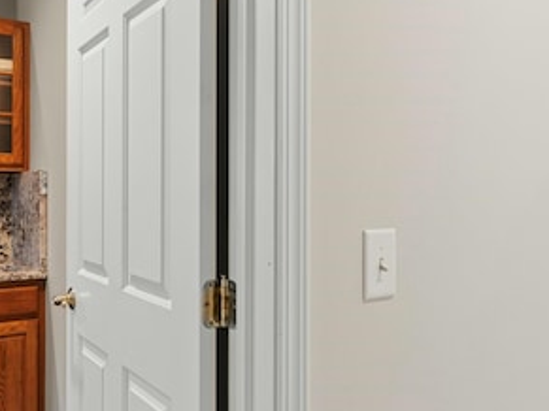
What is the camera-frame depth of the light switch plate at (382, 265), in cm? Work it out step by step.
Opposite edges: (379, 228), (379, 300)
True size parallel to the image plane ≈ 14.0 cm
Apparent size = 300 − 228 = 72 px
Focal length ≈ 580 px
Distance = focal length × true size ÷ apparent size = 580 × 14.0 ÷ 72 = 112.8 cm
